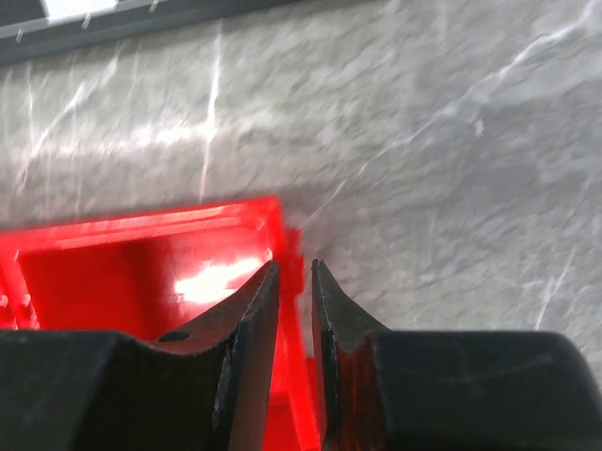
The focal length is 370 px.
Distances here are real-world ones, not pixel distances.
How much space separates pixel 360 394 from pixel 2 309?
0.184 metres

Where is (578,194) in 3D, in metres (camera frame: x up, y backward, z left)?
(0.018, -0.222, -0.164)

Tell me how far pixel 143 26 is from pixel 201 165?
0.252ft

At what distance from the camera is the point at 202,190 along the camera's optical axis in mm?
223

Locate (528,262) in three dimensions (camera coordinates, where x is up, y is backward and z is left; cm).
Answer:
(-2.5, -23.2, -13.9)

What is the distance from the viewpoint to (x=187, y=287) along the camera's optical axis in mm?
234

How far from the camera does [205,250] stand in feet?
0.747

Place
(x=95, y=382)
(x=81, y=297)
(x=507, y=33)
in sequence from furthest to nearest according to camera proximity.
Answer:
(x=507, y=33)
(x=81, y=297)
(x=95, y=382)

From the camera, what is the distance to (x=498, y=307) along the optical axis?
0.783 ft

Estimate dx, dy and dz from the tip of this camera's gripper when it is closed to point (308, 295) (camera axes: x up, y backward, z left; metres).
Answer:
(-0.027, -0.084, -0.006)

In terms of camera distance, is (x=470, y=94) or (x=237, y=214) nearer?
(x=237, y=214)

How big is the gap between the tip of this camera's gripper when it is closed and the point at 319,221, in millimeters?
81

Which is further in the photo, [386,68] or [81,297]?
[386,68]

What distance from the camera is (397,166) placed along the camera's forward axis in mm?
219

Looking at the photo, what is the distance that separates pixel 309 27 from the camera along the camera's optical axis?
8.00 inches

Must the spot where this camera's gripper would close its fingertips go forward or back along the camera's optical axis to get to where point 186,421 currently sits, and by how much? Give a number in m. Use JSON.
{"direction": "back", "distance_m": 0.099}

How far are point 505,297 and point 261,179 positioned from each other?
0.568 feet

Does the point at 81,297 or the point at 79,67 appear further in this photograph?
the point at 79,67

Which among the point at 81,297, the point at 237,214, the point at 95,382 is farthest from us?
the point at 81,297

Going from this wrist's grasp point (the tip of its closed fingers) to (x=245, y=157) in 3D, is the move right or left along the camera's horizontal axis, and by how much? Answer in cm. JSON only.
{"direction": "left", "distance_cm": 3.2}

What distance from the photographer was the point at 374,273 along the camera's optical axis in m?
0.234

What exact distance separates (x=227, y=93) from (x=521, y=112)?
17.0cm

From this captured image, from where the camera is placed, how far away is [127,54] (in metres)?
0.207

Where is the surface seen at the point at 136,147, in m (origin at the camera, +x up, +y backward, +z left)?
(0.046, -0.218, 0.102)

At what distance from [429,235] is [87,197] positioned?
0.696 ft

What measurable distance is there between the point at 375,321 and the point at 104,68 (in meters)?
0.212

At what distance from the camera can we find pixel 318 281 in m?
0.120
